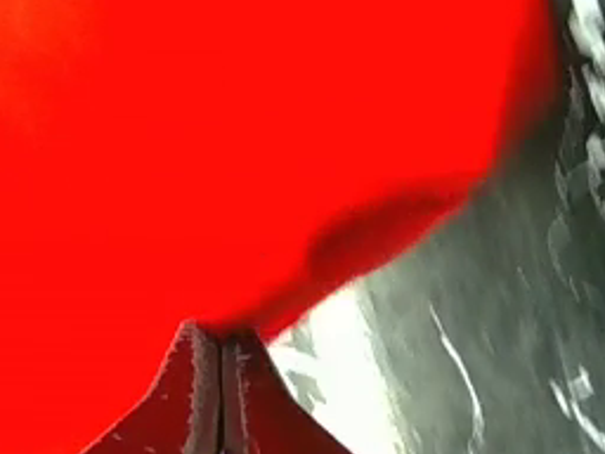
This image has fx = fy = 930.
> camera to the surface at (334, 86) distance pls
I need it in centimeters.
Estimated at 23.3cm.
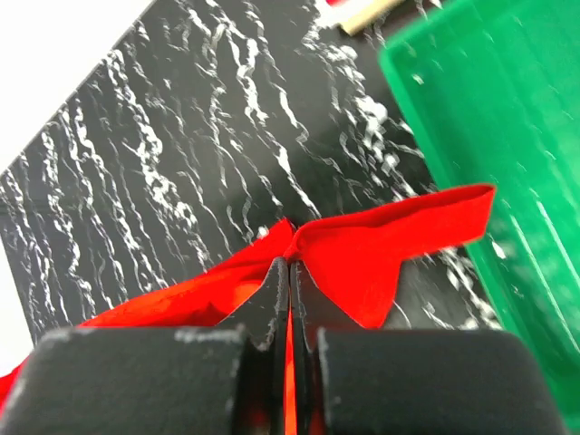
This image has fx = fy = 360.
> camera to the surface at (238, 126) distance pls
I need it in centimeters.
Estimated at 49.1cm.
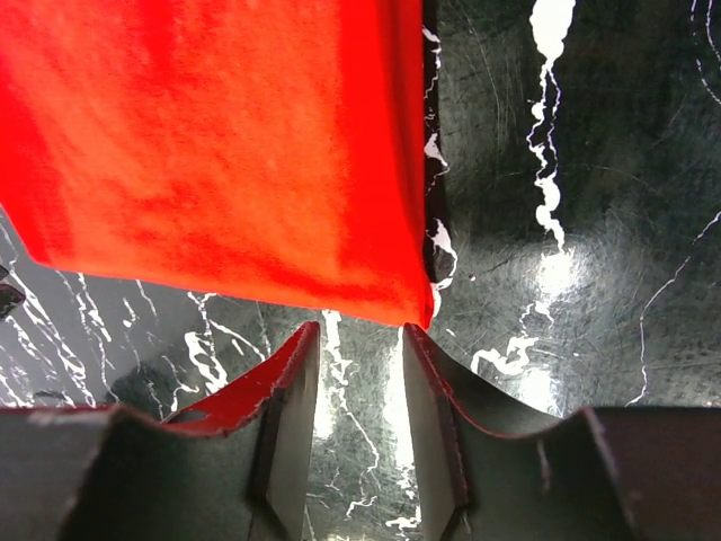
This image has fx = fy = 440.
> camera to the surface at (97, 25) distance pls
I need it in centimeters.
Estimated at 16.0cm.
